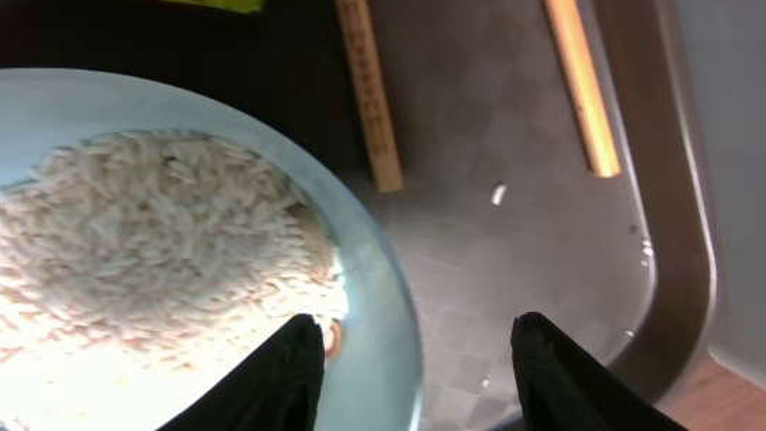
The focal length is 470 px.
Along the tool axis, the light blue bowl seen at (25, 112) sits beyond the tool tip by 1.8 cm.
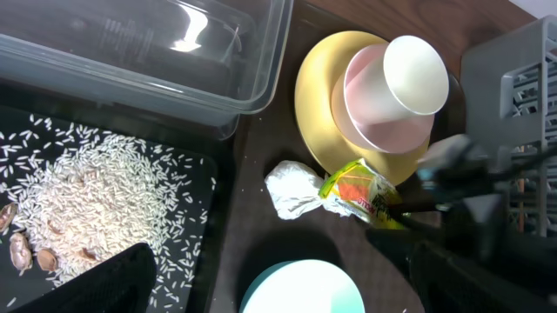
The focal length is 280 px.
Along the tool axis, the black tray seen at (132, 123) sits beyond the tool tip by 16.4 cm.
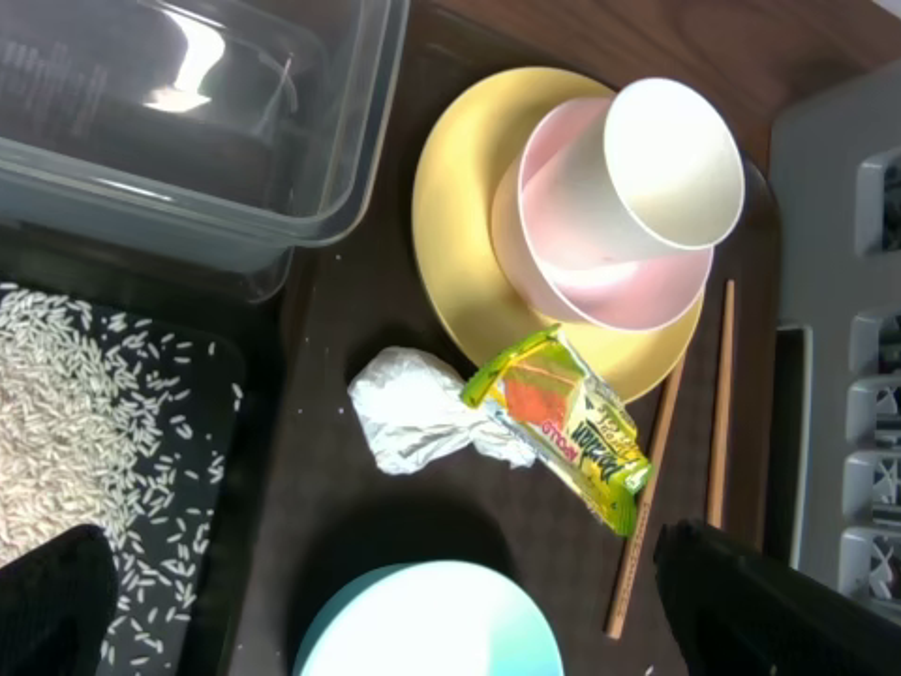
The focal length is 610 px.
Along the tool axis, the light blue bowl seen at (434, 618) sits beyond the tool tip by 12.0 cm.
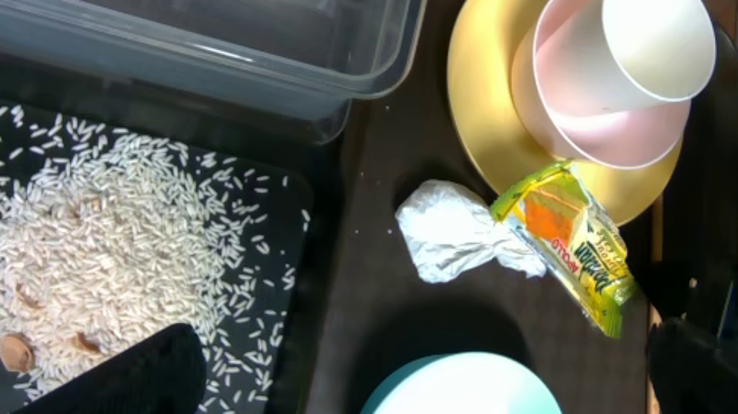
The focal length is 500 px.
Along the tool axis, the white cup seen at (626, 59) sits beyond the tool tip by 18.3 cm.
